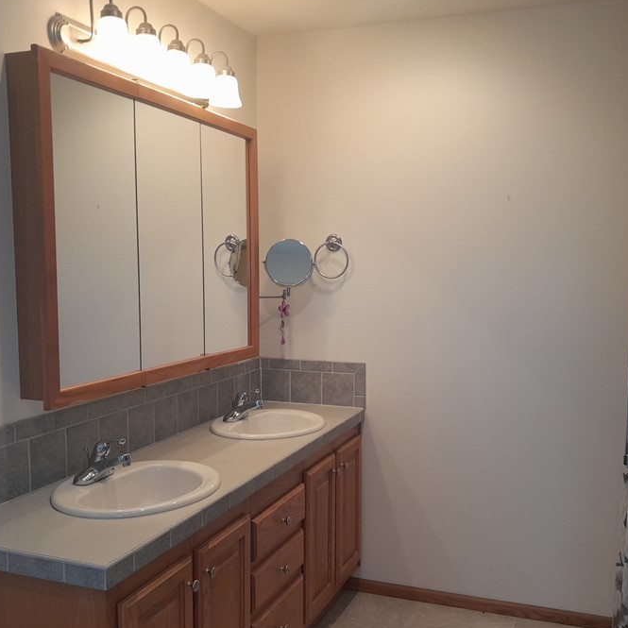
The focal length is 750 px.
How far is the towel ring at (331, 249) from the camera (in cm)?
320.8
